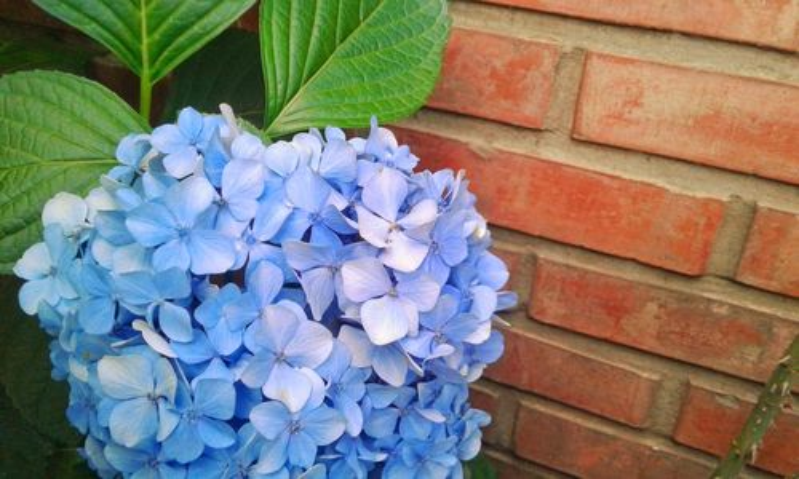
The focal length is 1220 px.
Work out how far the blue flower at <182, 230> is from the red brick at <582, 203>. Approximately 23.8 cm.
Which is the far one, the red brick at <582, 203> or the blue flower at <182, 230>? The red brick.
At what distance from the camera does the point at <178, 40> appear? Its depth is about 56.4 cm.
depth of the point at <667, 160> Roughly 60.5 cm from the viewpoint.
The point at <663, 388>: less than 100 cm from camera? Yes.
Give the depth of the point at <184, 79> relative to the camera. Around 65.1 cm.
